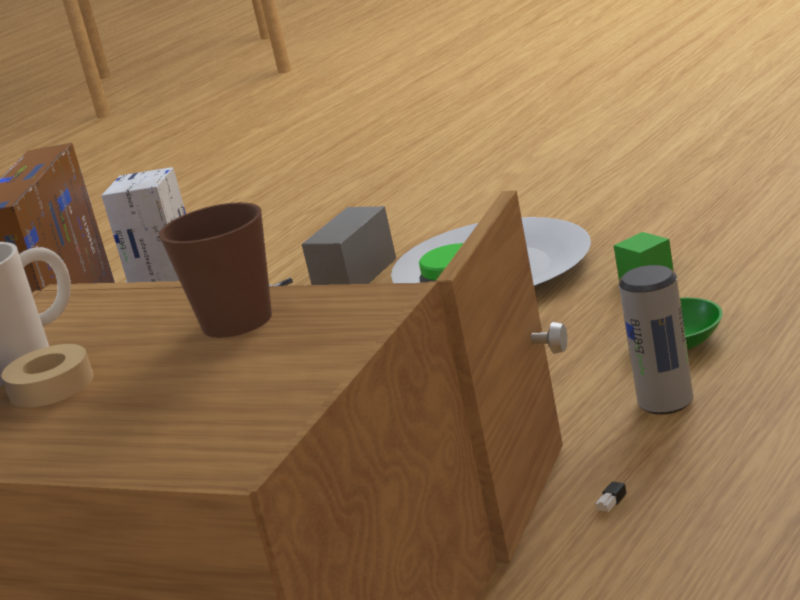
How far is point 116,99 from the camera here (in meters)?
3.050

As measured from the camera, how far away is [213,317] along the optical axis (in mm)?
1060

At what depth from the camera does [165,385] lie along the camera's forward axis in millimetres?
1010

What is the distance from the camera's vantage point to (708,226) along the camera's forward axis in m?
1.752

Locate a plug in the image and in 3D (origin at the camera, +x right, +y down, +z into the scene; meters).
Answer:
(611, 496), at (0.180, 0.167, 1.226)

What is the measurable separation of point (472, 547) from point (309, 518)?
267 millimetres

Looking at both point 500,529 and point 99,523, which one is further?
point 500,529

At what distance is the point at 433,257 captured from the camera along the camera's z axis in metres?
1.543

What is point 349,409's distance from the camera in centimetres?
95.1

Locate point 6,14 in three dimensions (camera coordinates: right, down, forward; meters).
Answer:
(-1.214, -0.881, 4.446)

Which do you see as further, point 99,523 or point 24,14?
point 24,14

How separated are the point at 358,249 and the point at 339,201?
358 millimetres

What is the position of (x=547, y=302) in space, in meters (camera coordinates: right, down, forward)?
(0.168, 0.003, 1.643)

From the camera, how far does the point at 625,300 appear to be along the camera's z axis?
4.328 ft

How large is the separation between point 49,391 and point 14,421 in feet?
0.104

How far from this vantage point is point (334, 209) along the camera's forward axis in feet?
6.881

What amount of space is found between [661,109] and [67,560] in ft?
4.921

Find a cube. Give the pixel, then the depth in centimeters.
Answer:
(642, 252), 160.6 centimeters
